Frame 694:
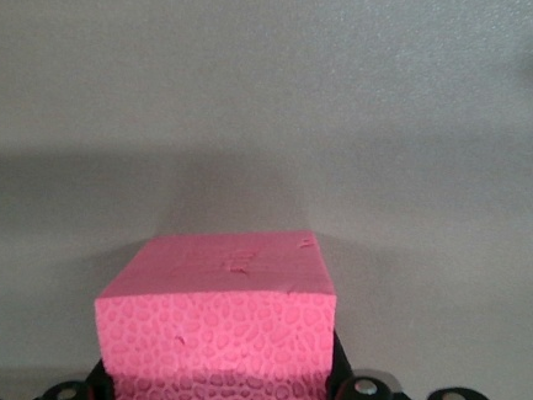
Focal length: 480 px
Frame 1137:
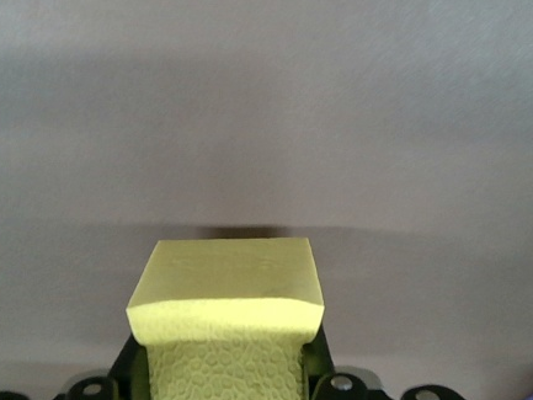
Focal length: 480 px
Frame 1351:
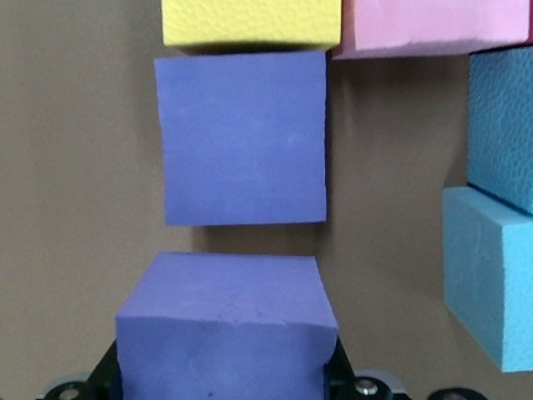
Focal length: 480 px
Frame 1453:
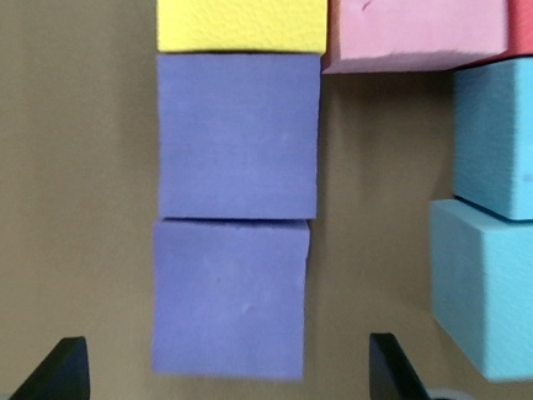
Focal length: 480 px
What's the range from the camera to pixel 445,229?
22.4 centimetres
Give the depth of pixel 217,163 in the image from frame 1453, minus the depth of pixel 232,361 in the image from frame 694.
5.0 centimetres
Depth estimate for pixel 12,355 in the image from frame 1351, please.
25.8 centimetres
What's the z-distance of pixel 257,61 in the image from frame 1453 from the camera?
16.8 centimetres
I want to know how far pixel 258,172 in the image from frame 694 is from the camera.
17.3 centimetres
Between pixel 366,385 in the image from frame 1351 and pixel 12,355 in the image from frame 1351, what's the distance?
21.7 centimetres
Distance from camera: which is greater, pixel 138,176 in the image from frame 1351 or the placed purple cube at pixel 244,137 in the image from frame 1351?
pixel 138,176 in the image from frame 1351
